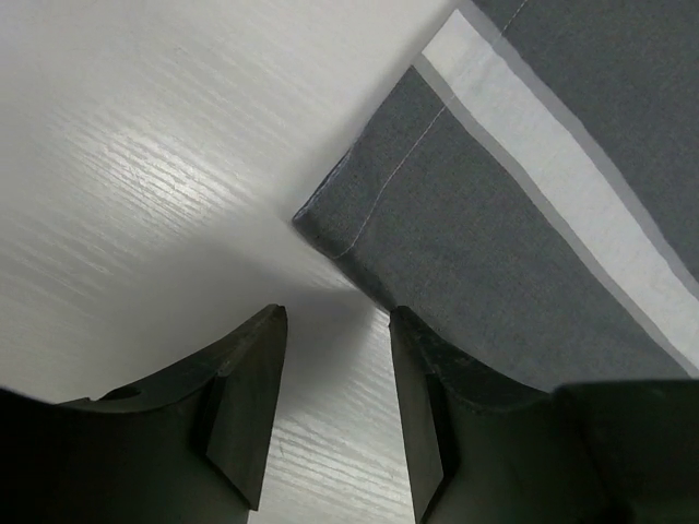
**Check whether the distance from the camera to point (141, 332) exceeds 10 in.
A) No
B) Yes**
A)

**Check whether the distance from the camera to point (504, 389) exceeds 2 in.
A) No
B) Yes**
B)

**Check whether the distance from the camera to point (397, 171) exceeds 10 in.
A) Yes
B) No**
B)

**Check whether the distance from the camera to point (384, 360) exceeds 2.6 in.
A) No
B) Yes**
B)

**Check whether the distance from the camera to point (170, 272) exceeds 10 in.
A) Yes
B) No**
B)

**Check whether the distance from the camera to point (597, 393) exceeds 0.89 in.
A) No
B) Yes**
B)

